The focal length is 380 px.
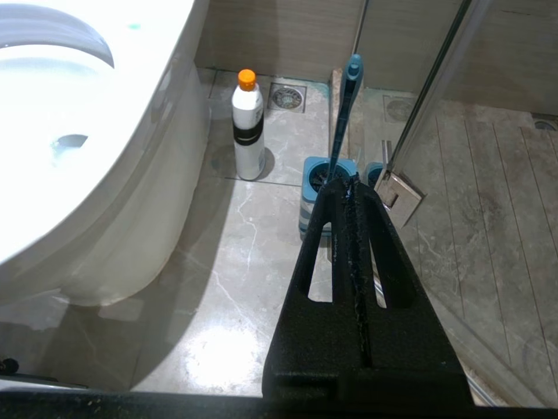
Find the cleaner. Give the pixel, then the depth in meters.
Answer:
(249, 125), 0.734 meters

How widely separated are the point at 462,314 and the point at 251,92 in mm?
579

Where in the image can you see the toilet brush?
(345, 107)

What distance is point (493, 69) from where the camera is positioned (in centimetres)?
33.7

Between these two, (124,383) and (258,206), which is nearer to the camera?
(124,383)

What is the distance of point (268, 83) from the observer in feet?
3.365

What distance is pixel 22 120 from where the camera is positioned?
62.7cm

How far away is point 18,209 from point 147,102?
0.180 metres

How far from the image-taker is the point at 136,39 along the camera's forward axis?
0.510 meters

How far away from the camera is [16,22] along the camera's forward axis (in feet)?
1.851

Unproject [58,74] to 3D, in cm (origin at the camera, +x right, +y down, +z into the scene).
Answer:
(-34.3, -21.1, 61.3)

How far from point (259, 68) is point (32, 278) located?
0.786m

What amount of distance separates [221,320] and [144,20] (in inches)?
20.37

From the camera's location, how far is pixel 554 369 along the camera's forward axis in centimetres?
65.4

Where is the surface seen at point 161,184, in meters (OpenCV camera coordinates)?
(-0.210, -0.046, 0.698)

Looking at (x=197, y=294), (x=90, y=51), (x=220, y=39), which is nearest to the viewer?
(x=90, y=51)

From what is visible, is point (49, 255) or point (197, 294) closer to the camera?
point (49, 255)

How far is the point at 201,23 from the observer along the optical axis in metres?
0.597

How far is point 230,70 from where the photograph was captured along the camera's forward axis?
3.411 ft

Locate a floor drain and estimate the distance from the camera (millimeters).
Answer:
[288, 97], 1011 millimeters
